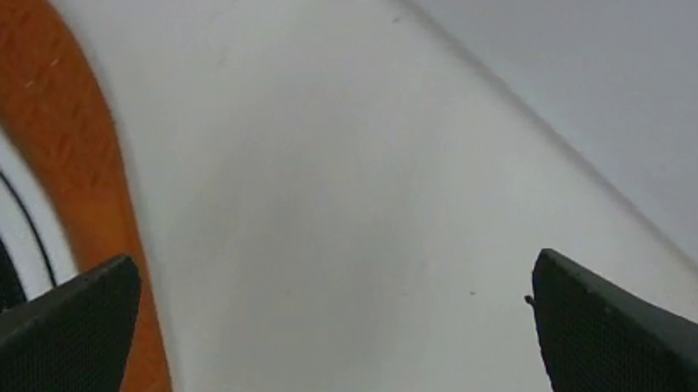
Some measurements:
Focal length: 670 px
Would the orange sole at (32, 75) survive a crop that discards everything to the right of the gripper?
yes
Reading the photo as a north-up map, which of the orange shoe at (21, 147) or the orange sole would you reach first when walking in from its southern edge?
the orange shoe
